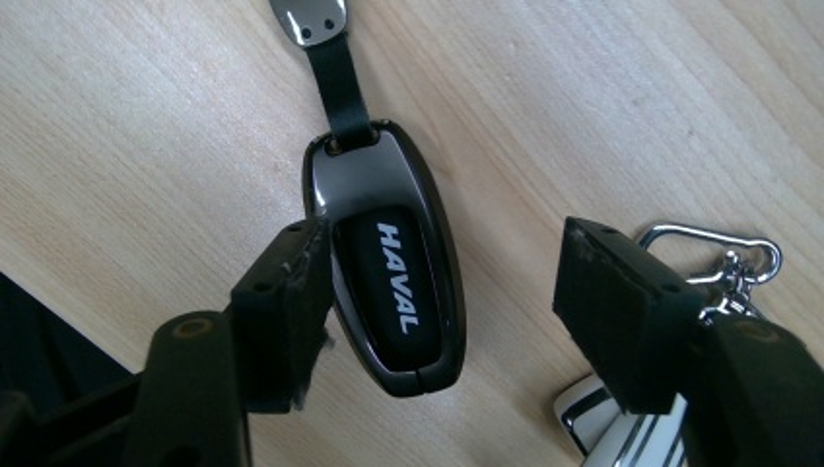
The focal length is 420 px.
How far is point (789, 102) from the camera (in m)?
0.128
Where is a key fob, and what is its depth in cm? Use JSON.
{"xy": [370, 189], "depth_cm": 11.7}
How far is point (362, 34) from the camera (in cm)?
12.4
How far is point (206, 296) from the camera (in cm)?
14.5
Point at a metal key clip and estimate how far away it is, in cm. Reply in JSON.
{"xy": [737, 275], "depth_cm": 13.6}
